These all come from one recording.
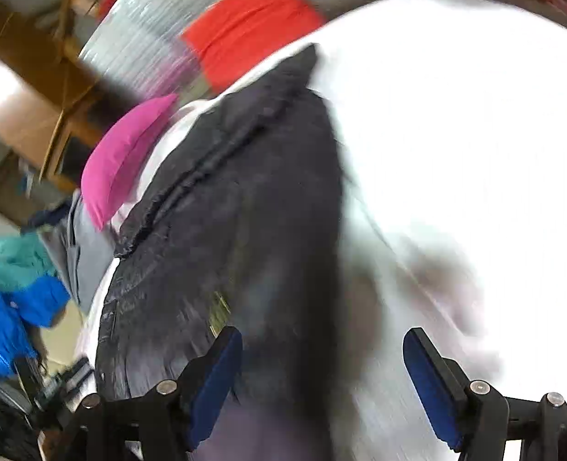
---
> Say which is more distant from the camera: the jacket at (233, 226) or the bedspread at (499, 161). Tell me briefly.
Probably the jacket.
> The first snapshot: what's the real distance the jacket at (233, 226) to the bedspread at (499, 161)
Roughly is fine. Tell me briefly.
Estimated: 0.20 m.
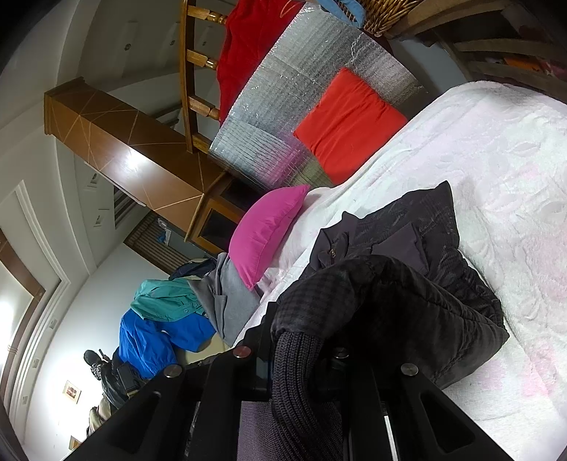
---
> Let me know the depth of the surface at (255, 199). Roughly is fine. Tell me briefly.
1.19 m or so.
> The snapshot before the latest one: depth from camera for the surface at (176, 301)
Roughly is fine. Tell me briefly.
Close to 0.23 m.
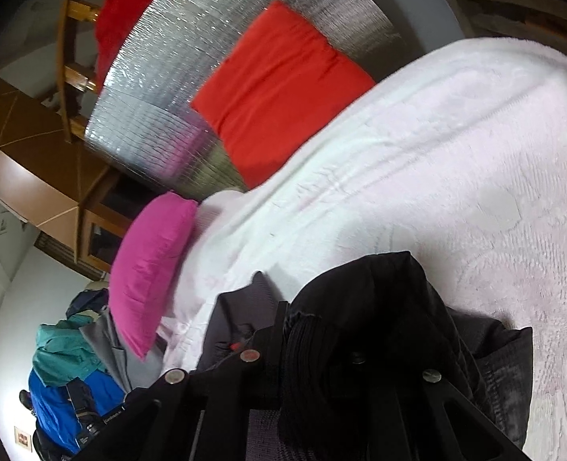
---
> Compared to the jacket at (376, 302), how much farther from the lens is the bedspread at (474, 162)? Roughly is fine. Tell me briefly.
0.06 m farther.
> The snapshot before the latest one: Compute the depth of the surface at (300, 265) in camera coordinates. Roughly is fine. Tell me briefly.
Looks like 0.69 m.
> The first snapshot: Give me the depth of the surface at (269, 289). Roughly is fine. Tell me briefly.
Close to 0.16 m.
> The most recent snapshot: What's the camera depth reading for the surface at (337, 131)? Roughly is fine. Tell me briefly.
Estimated at 0.35 m.
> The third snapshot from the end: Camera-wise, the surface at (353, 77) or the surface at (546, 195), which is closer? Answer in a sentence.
The surface at (546, 195) is nearer.
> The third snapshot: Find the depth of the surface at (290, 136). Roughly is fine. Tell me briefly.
0.47 m from the camera.
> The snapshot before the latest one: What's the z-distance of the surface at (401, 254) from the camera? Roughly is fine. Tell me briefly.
Roughly 0.28 m.
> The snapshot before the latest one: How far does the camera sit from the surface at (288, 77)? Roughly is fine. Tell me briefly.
About 0.77 m.
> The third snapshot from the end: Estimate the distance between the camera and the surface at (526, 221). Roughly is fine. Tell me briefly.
Approximately 0.10 m.
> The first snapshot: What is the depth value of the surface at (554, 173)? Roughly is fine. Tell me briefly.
0.10 m from the camera.
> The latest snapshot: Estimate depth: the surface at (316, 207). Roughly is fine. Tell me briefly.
About 0.31 m from the camera.
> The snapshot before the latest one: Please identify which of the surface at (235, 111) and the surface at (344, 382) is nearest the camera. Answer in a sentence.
The surface at (344, 382) is closer.
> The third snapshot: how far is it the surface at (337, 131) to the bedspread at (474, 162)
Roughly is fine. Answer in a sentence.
That's roughly 0.23 m.
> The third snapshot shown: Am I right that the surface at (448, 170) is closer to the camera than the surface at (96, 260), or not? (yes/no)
Yes
